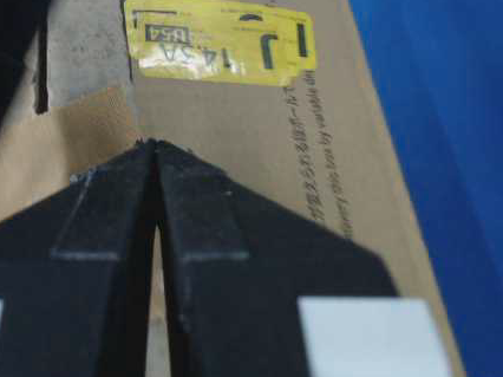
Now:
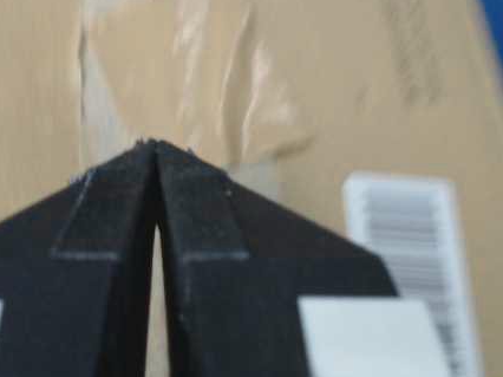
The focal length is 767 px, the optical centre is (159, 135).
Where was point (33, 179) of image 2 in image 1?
out of view
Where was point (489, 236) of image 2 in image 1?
out of view
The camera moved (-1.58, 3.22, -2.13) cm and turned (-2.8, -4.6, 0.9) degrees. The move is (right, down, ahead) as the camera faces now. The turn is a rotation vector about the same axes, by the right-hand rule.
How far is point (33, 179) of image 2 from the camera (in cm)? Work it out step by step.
Match in image 1: out of view, so can't triangulate
Depth ≈ 20.4 cm
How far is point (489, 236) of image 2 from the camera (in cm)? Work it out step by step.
Match in image 1: out of view, so can't triangulate
Depth ≈ 20.4 cm
